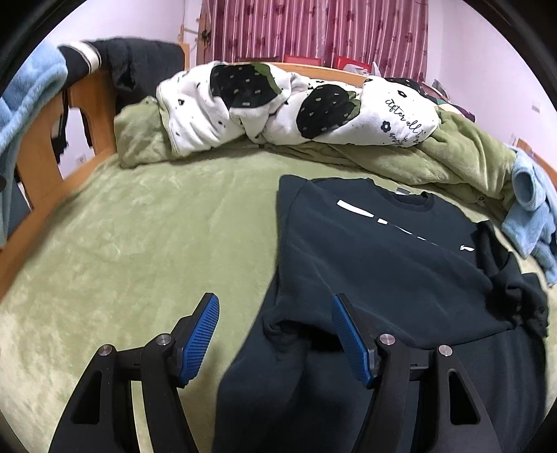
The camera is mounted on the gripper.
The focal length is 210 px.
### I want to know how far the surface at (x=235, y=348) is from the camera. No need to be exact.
Roughly 0.17 m.

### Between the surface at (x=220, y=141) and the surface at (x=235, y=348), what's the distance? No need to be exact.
Best guess: 0.43 m.

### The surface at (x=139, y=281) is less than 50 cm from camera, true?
yep

